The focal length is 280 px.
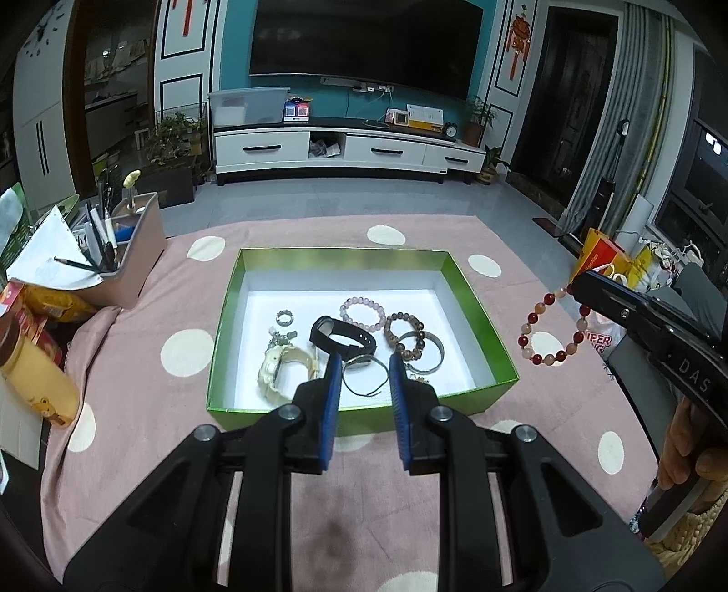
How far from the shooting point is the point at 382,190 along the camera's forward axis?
1788 mm

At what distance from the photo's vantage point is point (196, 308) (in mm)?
323

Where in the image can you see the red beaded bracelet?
(553, 328)

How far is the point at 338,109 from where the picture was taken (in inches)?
68.07

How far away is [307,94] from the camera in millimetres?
1585

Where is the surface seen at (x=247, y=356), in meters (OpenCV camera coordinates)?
(-0.130, 0.076, 0.286)

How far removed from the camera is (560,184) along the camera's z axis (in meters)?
2.242

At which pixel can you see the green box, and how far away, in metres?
(478, 314), 0.302 metres

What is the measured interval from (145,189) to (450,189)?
215.1cm

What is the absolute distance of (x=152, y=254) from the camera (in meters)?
0.356

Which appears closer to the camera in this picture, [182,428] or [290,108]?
[182,428]

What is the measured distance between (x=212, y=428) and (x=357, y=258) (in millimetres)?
300

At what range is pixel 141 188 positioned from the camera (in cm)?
116.7

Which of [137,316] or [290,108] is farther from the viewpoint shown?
[290,108]

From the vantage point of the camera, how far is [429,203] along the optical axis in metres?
1.760

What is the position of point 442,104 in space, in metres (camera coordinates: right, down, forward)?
(0.635, -1.499, 1.852)

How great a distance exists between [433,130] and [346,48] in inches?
37.85

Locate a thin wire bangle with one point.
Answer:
(364, 378)

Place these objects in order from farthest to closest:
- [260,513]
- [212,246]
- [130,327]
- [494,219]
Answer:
[494,219]
[212,246]
[130,327]
[260,513]

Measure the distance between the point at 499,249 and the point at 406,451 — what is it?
57.8cm
